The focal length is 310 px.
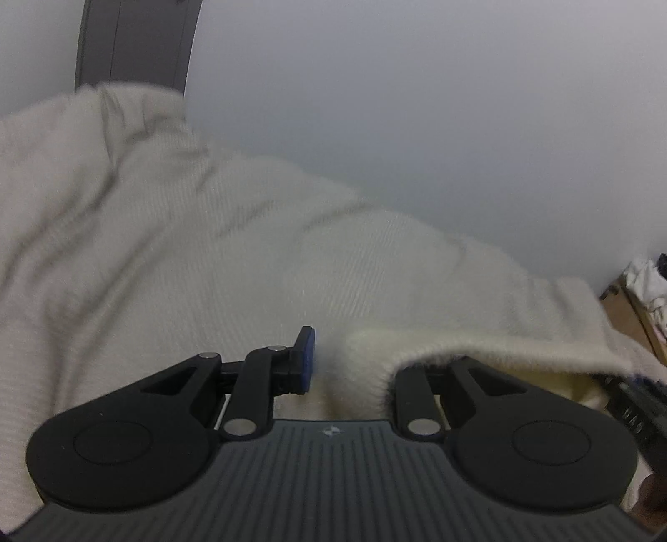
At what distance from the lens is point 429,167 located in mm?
744

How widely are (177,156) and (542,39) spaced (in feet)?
2.610

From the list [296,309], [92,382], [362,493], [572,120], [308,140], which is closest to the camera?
[362,493]

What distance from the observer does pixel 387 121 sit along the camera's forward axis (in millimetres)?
724

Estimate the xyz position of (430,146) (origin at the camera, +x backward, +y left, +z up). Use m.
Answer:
(-0.714, -0.244, 0.305)

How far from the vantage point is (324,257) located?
0.824 ft

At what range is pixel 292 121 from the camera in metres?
0.819

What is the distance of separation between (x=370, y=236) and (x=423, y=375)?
0.216 meters

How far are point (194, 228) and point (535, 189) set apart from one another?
2.523 feet

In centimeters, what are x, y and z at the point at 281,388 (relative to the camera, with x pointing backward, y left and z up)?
(-9.3, 1.6, -3.8)

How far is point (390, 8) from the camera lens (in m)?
0.557

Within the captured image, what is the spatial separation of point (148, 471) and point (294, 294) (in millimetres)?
174

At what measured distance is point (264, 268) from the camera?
0.748 feet

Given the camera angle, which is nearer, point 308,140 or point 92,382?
point 92,382

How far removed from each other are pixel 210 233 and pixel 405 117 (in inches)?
25.30

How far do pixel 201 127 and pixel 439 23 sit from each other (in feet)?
2.661

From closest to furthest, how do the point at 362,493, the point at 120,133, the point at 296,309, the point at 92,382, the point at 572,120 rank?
1. the point at 362,493
2. the point at 92,382
3. the point at 296,309
4. the point at 120,133
5. the point at 572,120

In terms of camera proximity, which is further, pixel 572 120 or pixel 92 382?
pixel 572 120

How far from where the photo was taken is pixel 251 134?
883mm

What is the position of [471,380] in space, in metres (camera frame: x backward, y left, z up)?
(-0.078, -0.039, -0.032)

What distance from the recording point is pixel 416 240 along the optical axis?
12.28 inches

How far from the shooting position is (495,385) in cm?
7.8

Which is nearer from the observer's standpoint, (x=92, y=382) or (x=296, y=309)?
(x=92, y=382)
